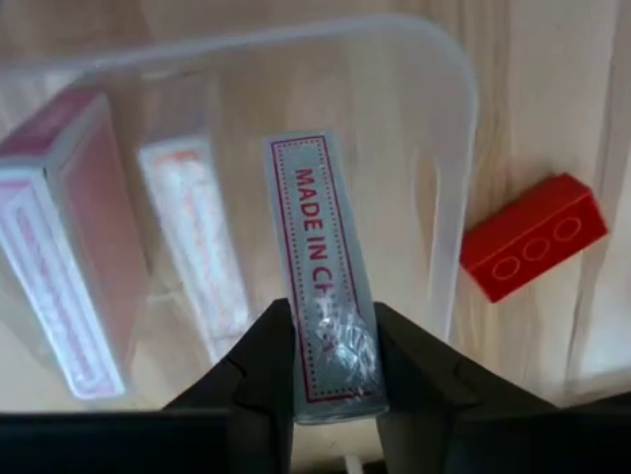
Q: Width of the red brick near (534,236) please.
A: 0.037 meters
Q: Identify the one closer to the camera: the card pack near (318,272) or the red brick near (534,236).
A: the card pack
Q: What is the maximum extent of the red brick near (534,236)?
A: 0.066 meters
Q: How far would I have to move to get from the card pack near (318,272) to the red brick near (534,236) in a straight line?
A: 0.159 meters
